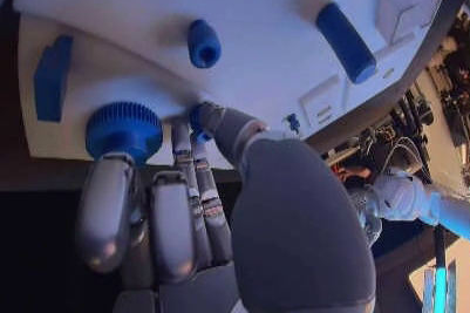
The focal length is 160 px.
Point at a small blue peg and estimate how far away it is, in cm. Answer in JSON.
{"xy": [205, 45], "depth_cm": 5.2}
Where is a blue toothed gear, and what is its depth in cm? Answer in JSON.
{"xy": [124, 129], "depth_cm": 8.3}
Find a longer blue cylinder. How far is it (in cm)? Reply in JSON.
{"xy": [346, 42], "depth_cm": 5.8}
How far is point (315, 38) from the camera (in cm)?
8.3
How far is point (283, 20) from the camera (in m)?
0.067
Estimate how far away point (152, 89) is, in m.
0.081
